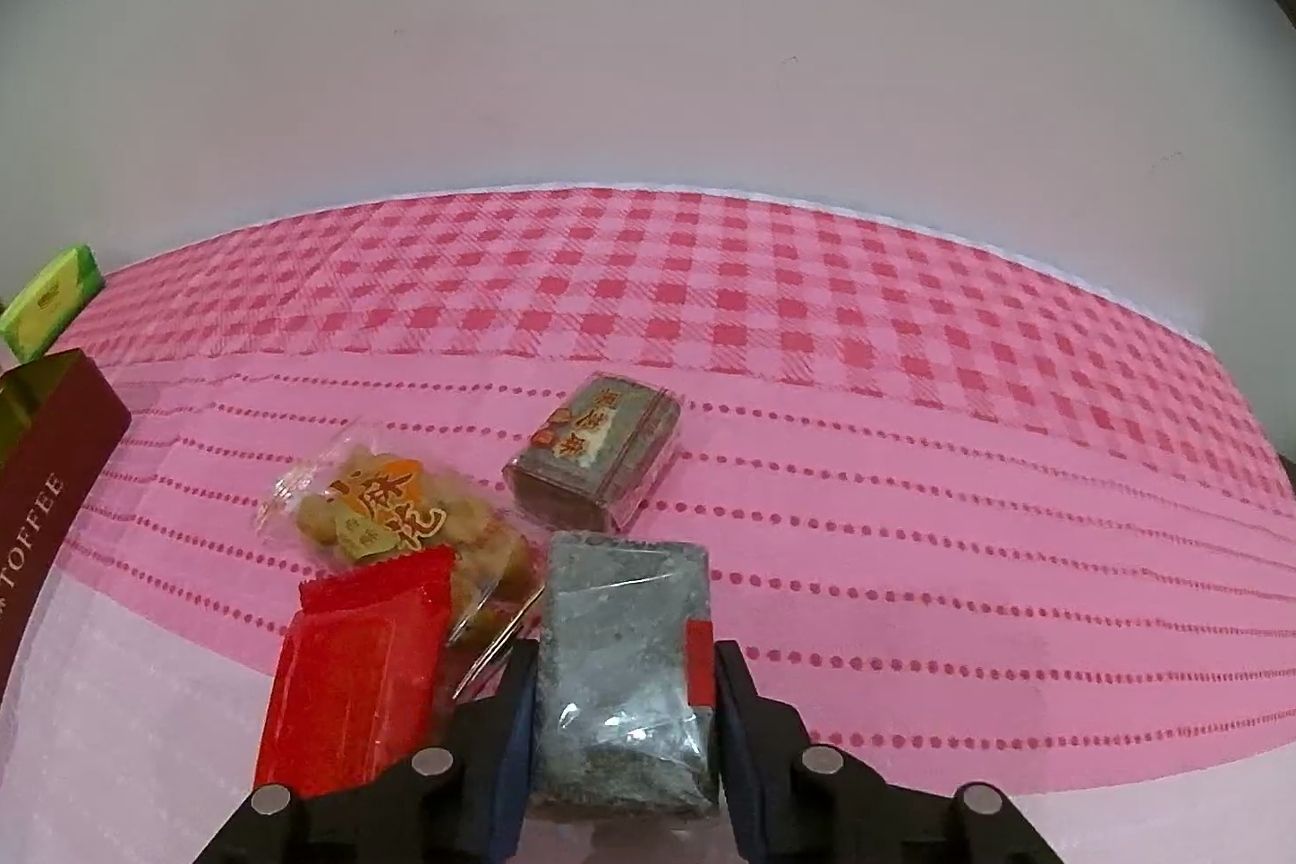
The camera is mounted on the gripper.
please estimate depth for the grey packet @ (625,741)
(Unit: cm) 9.3 centimetres
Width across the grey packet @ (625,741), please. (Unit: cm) 2.8 centimetres
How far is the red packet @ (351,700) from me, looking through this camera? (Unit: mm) 96 millimetres
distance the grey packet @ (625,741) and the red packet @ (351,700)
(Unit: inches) 2.1 inches
